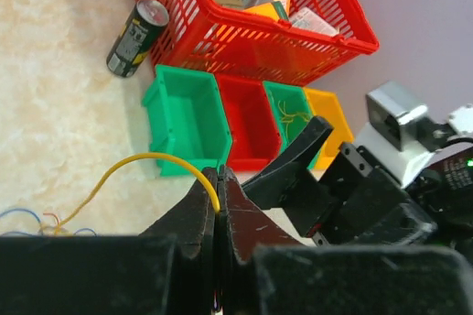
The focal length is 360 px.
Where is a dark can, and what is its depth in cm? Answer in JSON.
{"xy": [147, 21], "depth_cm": 54.2}
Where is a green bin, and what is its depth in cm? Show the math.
Location: (189, 128)
Endpoints: (150, 123), (223, 110)
Size in the image = sqrt((223 - 150)**2 + (123 - 110)**2) = 74 px
True size ~ 13.0 cm
Distance from the camera = focal length * true size / size in the image = 360 * 13.0 / 74 = 63.2 cm
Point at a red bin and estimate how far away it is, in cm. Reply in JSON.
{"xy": [212, 38], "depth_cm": 56.4}
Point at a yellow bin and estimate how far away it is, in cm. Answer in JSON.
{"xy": [324, 103], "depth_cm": 88.8}
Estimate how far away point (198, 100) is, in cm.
69.0
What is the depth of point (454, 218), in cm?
29.0
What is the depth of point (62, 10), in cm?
64.8
